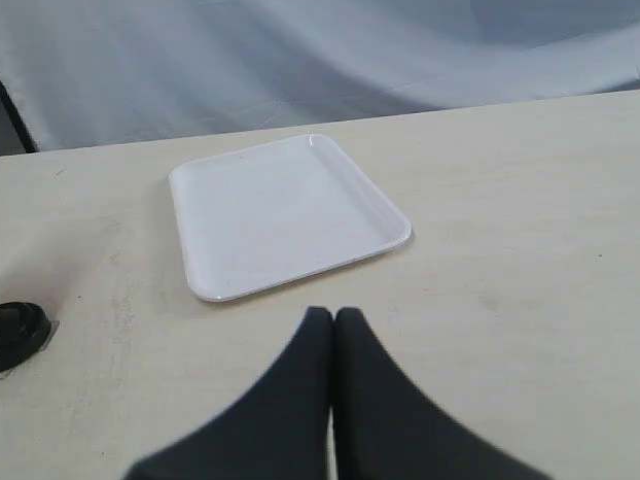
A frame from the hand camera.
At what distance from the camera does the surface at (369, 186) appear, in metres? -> 0.517 metres
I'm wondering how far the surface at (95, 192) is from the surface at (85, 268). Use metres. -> 0.151 metres
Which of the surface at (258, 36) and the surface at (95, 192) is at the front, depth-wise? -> The surface at (95, 192)
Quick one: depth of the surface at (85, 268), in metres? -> 0.475 metres
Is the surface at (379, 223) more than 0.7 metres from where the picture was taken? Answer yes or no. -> No
